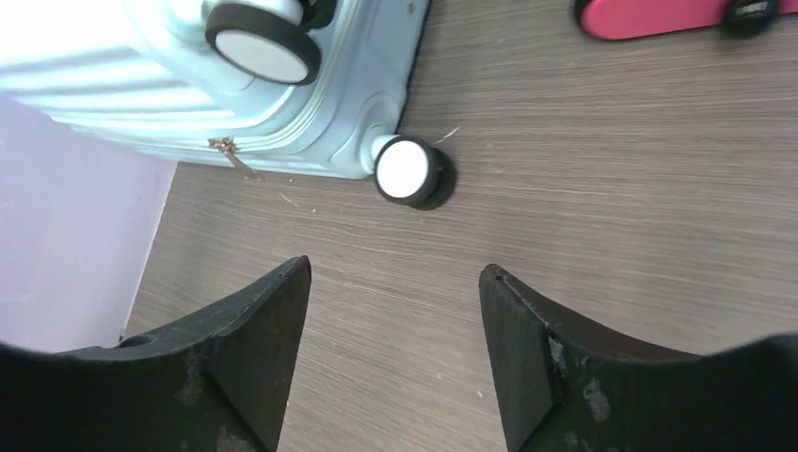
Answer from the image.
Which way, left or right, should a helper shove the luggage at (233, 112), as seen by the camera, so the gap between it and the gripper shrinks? right
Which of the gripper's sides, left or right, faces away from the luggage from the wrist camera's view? right
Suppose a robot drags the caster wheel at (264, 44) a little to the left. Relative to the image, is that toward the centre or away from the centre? away from the centre
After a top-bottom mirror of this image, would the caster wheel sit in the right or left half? left
